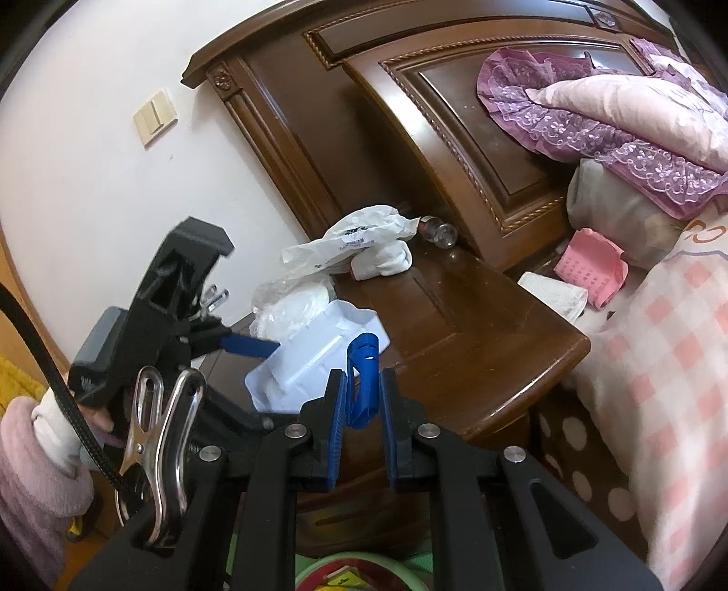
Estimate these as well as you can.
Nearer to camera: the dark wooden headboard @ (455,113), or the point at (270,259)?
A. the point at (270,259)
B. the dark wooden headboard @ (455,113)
B
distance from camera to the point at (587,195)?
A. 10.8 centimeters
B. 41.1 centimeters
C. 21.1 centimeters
C
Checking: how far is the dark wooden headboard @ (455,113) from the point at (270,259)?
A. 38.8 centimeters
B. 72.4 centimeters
A
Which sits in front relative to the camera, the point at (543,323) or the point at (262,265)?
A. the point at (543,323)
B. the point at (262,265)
A
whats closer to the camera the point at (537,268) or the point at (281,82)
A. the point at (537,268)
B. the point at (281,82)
A
